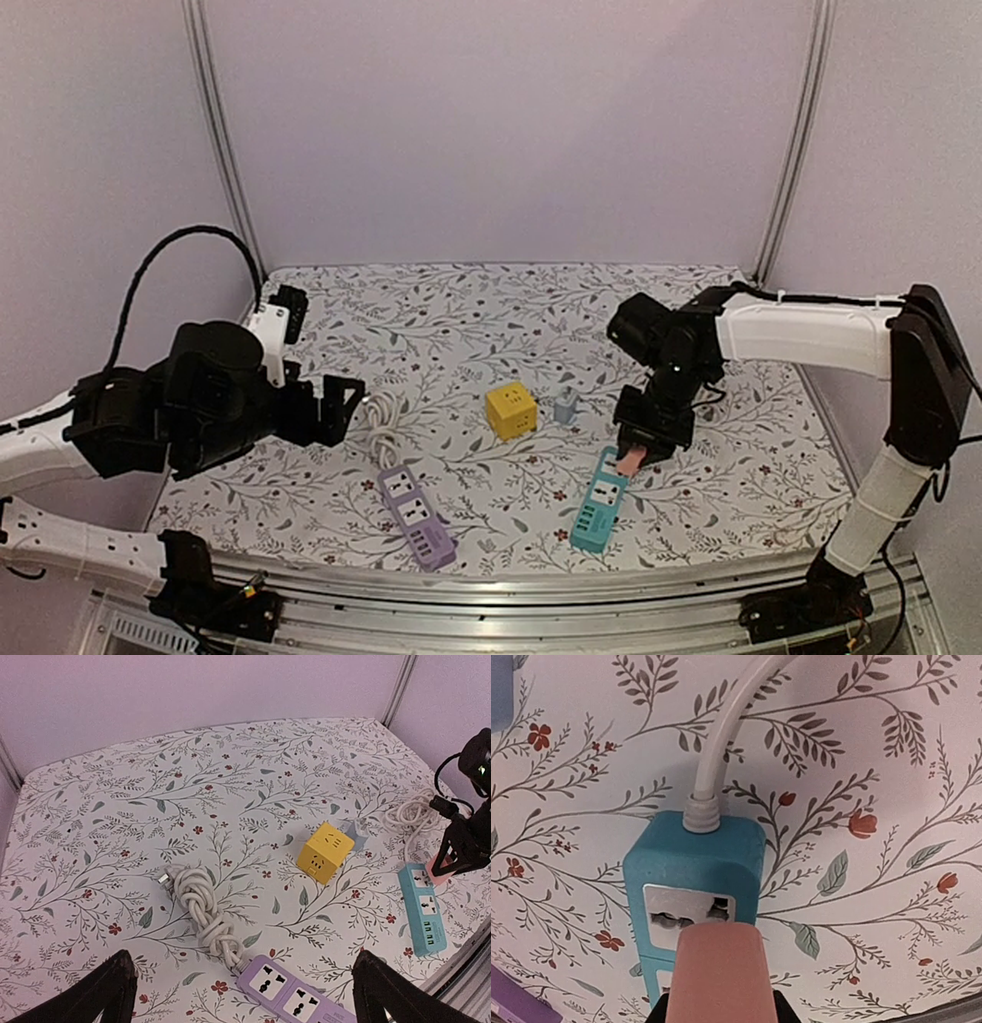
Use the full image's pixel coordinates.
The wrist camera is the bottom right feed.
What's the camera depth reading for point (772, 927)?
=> approximately 15.1 centimetres
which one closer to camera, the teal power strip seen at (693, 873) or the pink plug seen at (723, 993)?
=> the pink plug
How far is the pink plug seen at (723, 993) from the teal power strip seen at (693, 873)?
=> approximately 4.5 centimetres
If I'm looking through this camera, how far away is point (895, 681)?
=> approximately 9.2 centimetres
